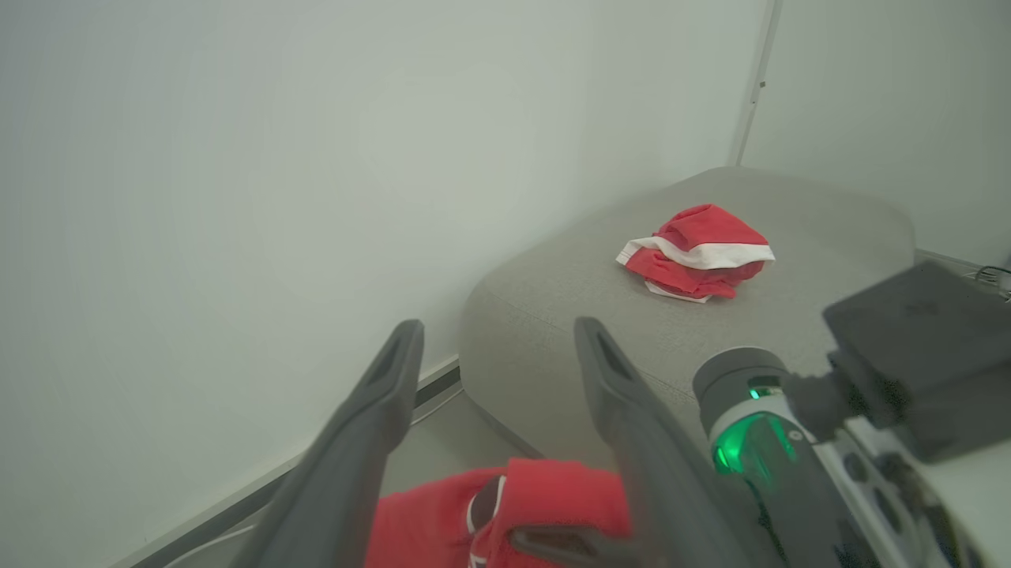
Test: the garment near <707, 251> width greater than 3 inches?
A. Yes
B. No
A.
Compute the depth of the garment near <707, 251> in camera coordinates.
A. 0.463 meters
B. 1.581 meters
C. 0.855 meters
A.
